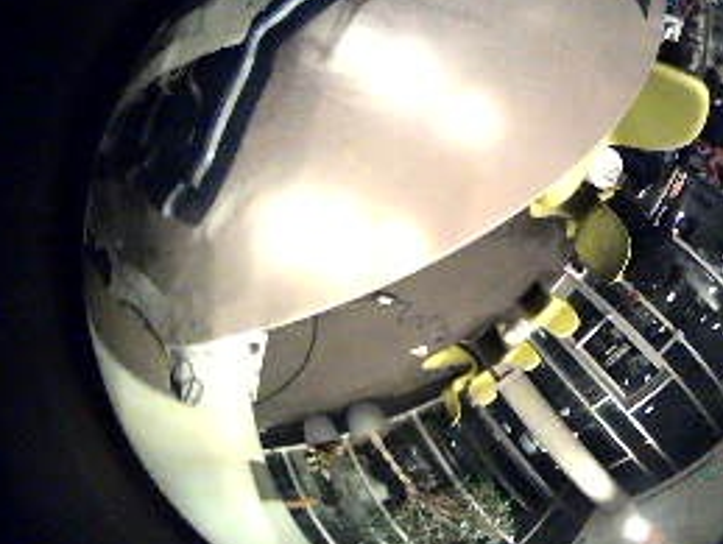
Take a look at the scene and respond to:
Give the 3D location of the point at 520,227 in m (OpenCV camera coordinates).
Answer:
(1.183, -0.347, 1.256)

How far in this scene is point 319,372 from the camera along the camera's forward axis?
71.31 inches

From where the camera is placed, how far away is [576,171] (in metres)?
0.418

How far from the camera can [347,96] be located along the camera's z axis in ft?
0.232

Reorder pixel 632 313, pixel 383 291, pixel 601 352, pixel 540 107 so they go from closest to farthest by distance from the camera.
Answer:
pixel 540 107
pixel 383 291
pixel 632 313
pixel 601 352

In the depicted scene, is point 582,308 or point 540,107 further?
point 582,308

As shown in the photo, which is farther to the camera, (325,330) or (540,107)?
(325,330)

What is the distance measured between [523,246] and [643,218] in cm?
105.0

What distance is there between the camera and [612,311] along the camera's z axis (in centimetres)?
146.2

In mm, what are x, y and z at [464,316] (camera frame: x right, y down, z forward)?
(996, 475, 1918)

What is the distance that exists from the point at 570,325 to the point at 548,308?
455mm

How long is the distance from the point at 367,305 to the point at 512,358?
2.431 metres

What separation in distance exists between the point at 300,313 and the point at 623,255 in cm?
129.0

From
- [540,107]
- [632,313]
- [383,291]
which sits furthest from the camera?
[632,313]

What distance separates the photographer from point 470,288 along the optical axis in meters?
1.617

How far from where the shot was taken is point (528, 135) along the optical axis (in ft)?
0.285

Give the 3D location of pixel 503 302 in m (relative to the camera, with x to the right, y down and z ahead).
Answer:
(1.598, 0.398, 2.034)

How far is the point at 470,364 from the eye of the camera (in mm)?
2220

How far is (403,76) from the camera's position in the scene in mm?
67

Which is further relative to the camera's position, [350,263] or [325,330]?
[325,330]

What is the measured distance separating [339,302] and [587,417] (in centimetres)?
603.1

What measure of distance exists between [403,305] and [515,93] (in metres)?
1.484

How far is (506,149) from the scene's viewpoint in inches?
3.69
